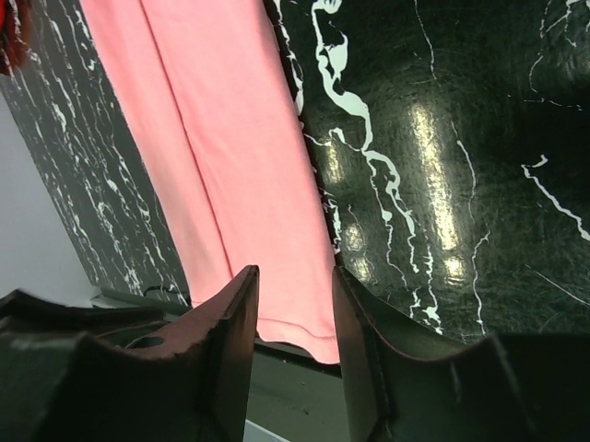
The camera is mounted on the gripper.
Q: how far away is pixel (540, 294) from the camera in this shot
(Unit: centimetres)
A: Roughly 18.3 cm from the viewpoint.
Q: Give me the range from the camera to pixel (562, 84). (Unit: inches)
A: Close to 5.8 in.
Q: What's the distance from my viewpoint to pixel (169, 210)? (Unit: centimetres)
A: Roughly 39.4 cm from the viewpoint.
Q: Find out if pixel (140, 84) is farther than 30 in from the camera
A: nope
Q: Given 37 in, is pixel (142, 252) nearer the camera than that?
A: yep
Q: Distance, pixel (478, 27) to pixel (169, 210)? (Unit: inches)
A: They're about 13.1 in apart.
